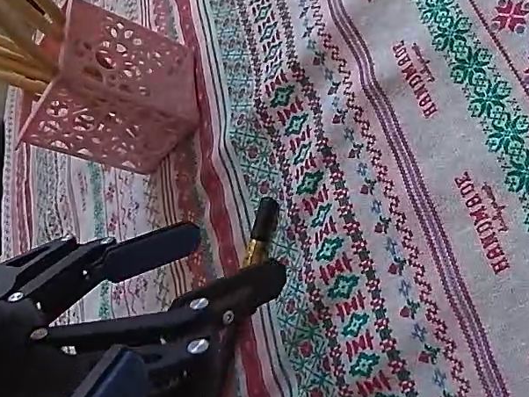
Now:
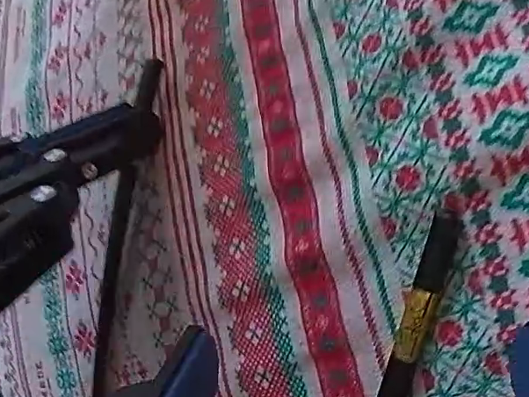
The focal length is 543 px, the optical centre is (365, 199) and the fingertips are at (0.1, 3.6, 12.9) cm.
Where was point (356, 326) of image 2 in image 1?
out of view
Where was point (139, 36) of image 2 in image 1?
[167, 286]
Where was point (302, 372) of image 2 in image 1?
out of view
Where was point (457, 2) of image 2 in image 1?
[334, 277]
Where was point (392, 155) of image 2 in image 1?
[308, 380]
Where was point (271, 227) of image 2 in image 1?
out of view
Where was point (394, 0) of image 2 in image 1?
[301, 275]
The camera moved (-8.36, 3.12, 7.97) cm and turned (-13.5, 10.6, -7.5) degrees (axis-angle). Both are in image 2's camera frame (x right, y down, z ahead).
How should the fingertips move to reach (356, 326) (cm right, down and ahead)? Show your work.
Match in image 1: out of view, so can't triangulate
Depth by eye ≈ 15.7 cm
Right of the camera = (x - centre x) * depth / focal length = (356 - 365) * 15.7 / 543 = -0.3 cm
Down from the camera = (y - centre y) * depth / focal length = (326 - 199) * 15.7 / 543 = 3.7 cm
Offset = (right, down, depth) - fingertips = (-0.3, 3.7, 15.7) - (0.1, 3.6, 12.9) = (-0.4, 0.1, 2.8) cm
Between the fingers? no
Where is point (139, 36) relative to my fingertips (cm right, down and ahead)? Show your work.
Match in image 1: (167, 286)
Lens distortion: noticeable, but triangulation still works here
Without the rotation = (167, 286) rotated by (13.5, -10.6, 7.5) degrees = (42, 123)
Parallax in x = 42 - 139 = -97 px
Pixels from centre = 42 - 365 = -323 px
Depth = (focal length * move right - pixels from centre * move ahead) / parallax = (543 * (-8.36) - (-323) * 7.97) / (-97) = (-4539.48 - (-2574.31)) / (-97) = -1965.17 / (-97) = 20.3 cm
Right of the camera ≈ -9.3 cm
Down from the camera ≈ -6.7 cm
Offset = (right, down, depth) - fingertips = (-9.3, -6.7, 20.3) - (0.1, 3.6, 12.9) = (-9.4, -10.3, 7.4) cm
Between the fingers? no
